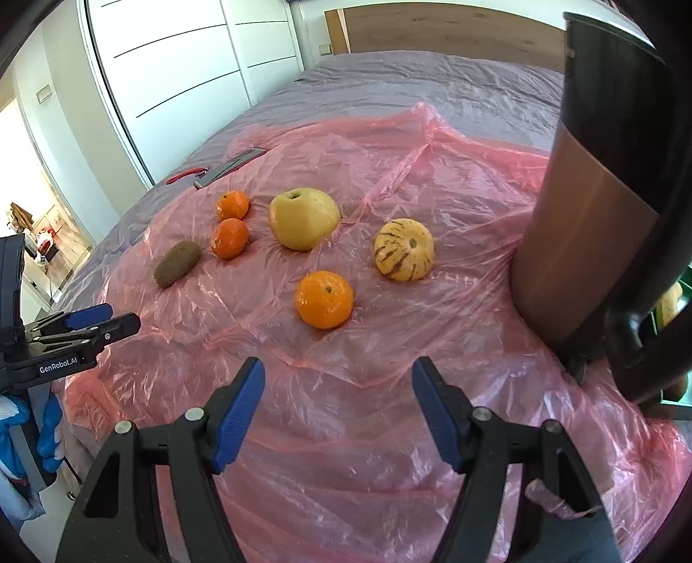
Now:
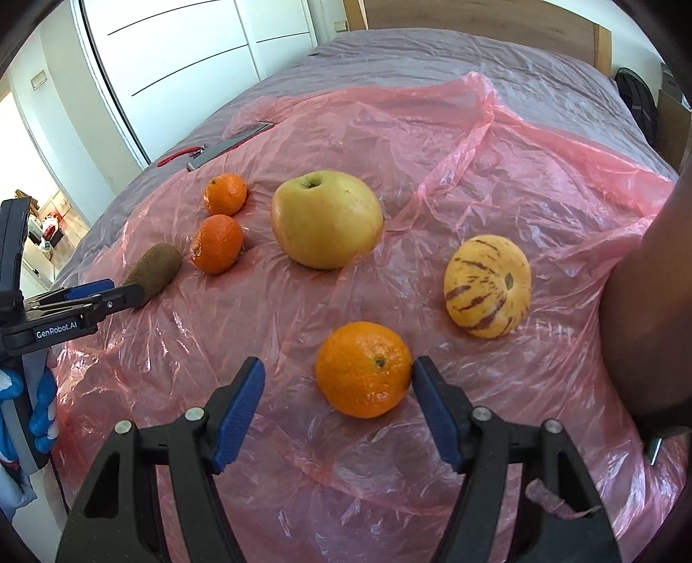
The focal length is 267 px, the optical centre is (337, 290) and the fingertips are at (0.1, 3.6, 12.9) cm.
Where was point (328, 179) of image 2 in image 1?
[304, 193]
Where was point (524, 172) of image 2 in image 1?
[448, 178]
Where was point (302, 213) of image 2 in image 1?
[288, 214]
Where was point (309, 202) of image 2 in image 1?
[292, 207]
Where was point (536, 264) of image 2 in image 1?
[445, 237]
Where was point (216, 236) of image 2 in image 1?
[231, 231]
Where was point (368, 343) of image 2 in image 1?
[322, 280]
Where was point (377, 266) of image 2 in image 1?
[334, 242]
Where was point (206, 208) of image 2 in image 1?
[219, 215]
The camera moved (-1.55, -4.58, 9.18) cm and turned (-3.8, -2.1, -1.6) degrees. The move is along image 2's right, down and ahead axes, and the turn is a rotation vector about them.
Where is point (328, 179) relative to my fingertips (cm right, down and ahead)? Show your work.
Same point in image 1: (304, 193)
Lens distortion: too large to triangulate
Estimated depth ≈ 15.4 cm
Right of the camera ≈ -0.6 cm
Down from the camera ≈ -6.8 cm
From the fingertips = (right, down, depth) - fingertips = (-0.6, -6.8, 15.4) - (0.1, 3.6, 12.9) = (-0.7, -10.4, 2.5) cm
Between the fingers? no
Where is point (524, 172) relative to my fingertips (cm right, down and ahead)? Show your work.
Same point in image 1: (448, 178)
Lens distortion: too large to triangulate
Estimated depth ≈ 17.2 cm
Right of the camera ≈ 16.2 cm
Down from the camera ≈ -10.3 cm
From the fingertips = (right, down, depth) - fingertips = (16.2, -10.3, 17.2) - (0.1, 3.6, 12.9) = (16.1, -13.9, 4.3) cm
Between the fingers? no
